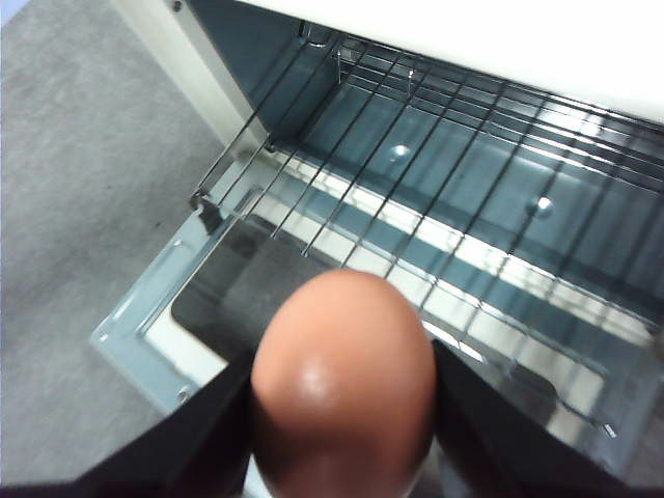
Input: In the actual world, the spot at <434, 357> is how far from the reddish-brown egg located at <342, 385>?
Output: 2.9 centimetres
Input: In the actual world, the spot at <379, 473> is how far from the spot at <216, 399>?
Output: 3.4 centimetres
Input: In the actual world, the spot at <437, 155> is how far from the spot at <552, 400>?
Output: 17.2 centimetres
Input: In the actual world, the spot at <259, 33> is how far from the spot at <111, 243>?
Output: 21.7 centimetres
Input: Figure out whether the spot at <216, 399> or the spot at <111, 243> is nearer the camera.
Output: the spot at <216, 399>
